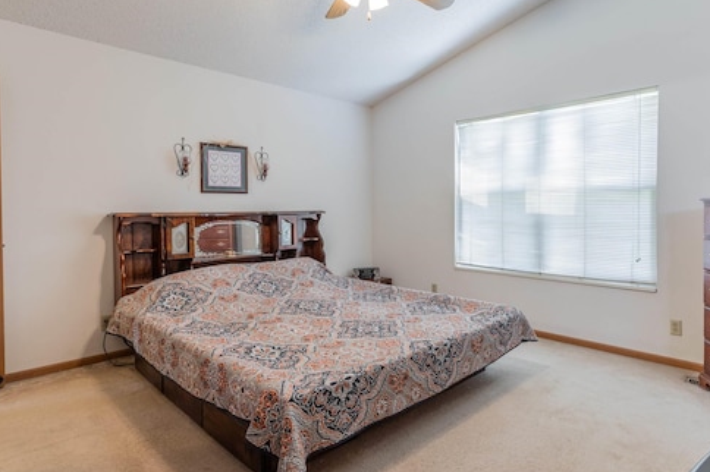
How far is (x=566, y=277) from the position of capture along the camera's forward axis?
374cm

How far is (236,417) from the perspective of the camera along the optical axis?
76.0 inches

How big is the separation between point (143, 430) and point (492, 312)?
2.26 meters

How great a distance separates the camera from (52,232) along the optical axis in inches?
128

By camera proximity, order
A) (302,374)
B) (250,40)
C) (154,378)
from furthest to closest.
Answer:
1. (250,40)
2. (154,378)
3. (302,374)

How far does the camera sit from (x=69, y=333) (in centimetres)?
337

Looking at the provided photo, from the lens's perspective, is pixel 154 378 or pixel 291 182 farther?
pixel 291 182

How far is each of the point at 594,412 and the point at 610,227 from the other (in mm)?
1660

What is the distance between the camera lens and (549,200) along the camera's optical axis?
384cm

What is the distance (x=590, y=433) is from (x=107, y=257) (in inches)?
143

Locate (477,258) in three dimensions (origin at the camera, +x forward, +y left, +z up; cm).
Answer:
(446, -132, -24)

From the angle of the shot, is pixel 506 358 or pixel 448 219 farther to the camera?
pixel 448 219

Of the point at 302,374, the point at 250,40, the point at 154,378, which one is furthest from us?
the point at 250,40

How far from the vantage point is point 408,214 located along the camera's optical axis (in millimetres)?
5051

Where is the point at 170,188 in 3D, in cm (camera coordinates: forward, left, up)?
(378, 162, 43)

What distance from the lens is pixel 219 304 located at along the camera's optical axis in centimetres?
318

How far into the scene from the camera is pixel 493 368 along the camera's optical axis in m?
3.20

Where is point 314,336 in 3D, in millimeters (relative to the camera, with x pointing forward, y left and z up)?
(2531, 234, -595)

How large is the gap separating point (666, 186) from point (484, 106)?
1.80 metres

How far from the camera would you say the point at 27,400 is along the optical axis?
2.83 metres

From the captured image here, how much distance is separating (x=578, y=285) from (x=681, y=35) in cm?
210

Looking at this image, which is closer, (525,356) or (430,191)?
(525,356)

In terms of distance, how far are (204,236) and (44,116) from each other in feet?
4.78
